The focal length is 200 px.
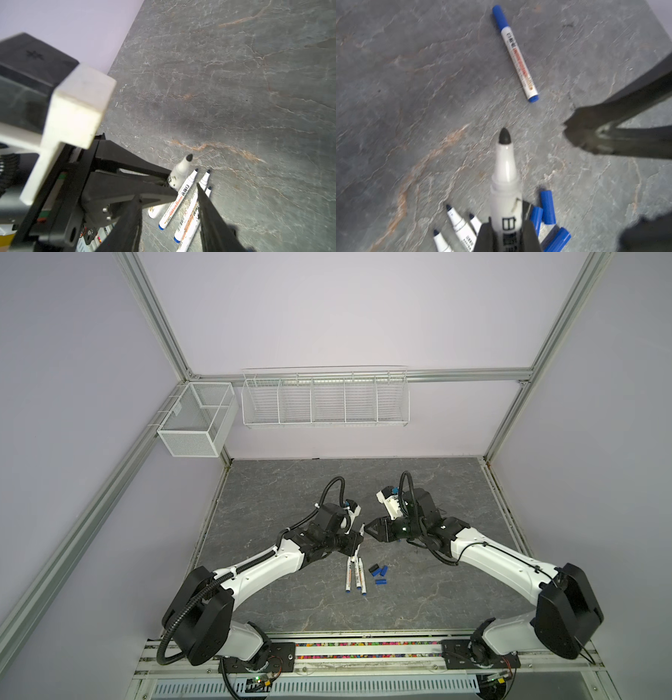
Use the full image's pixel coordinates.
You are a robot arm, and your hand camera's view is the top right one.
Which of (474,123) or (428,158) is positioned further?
(474,123)

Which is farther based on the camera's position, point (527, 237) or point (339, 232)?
point (339, 232)

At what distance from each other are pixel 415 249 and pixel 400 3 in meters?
0.255

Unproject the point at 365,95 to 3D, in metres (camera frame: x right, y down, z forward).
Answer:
(-0.141, -0.029, 0.199)

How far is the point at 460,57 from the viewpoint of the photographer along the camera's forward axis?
0.248 m

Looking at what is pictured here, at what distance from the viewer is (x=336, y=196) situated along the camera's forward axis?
172mm

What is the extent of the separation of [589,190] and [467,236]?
16.8 centimetres

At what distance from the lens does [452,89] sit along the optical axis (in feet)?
0.768

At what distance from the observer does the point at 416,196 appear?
19.5 centimetres

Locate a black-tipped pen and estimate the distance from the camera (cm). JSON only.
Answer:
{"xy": [505, 190], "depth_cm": 7.9}

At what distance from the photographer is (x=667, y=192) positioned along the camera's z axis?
32.2 centimetres

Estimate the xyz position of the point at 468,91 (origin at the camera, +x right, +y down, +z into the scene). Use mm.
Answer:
(-43, -39, 241)

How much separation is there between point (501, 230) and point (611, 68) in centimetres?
35.2

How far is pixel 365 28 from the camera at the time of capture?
0.215m

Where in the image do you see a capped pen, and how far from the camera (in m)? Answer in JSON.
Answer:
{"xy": [517, 54], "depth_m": 0.265}

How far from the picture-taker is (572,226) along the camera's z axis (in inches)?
9.71

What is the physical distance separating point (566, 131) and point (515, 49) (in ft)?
0.684

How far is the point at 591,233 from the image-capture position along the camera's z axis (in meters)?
0.253

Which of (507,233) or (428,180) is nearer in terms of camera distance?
(507,233)
